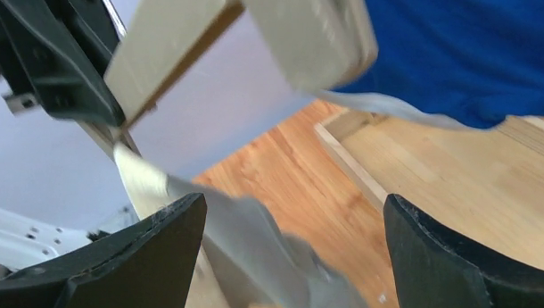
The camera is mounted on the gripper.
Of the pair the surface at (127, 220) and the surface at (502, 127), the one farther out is the surface at (127, 220).
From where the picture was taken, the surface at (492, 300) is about 6.0 cm away.
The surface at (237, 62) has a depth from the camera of 79.2 cm.
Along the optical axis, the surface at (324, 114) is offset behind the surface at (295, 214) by 17.3 cm.
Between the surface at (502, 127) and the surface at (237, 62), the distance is 50.5 cm.
